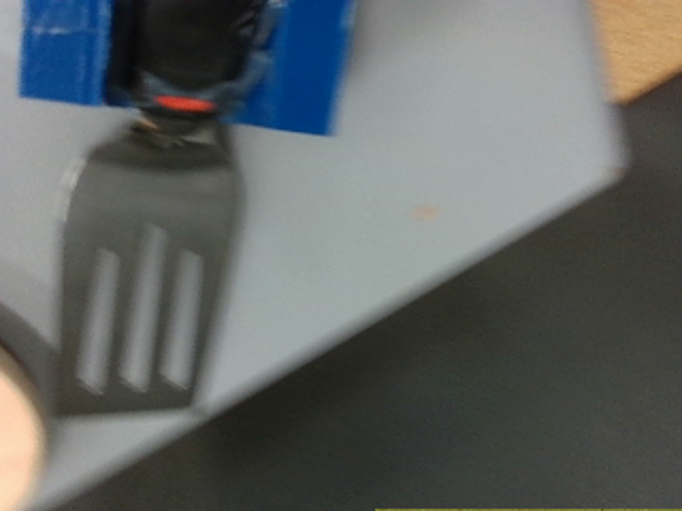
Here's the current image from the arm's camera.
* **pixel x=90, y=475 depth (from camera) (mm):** 215
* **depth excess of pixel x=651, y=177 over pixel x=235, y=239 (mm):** 247
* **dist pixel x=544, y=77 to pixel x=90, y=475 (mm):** 187
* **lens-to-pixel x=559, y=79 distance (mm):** 181
